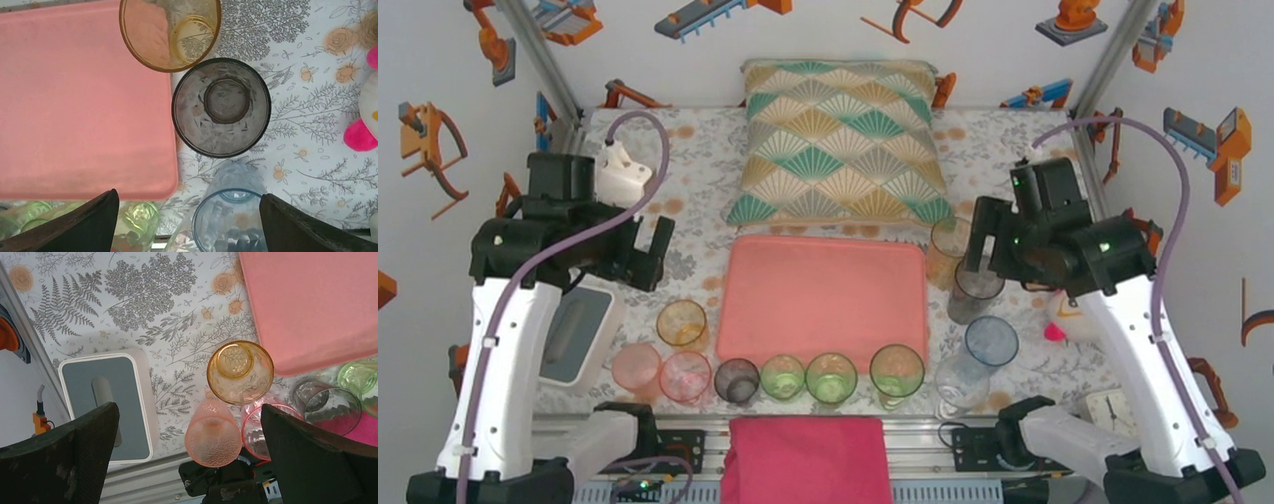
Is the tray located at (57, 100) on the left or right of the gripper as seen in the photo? Left.
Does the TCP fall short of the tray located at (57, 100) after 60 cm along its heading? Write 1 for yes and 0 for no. 0
